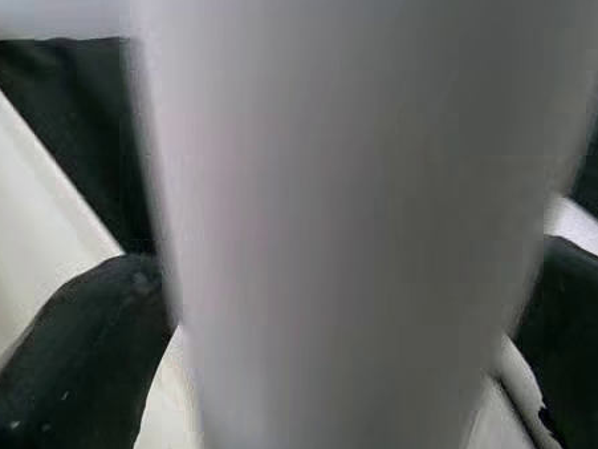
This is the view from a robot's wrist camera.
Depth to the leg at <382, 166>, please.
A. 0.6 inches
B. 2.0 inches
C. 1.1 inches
B
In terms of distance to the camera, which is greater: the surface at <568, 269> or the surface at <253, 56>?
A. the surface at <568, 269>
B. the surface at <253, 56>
A
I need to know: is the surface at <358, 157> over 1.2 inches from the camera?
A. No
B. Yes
B
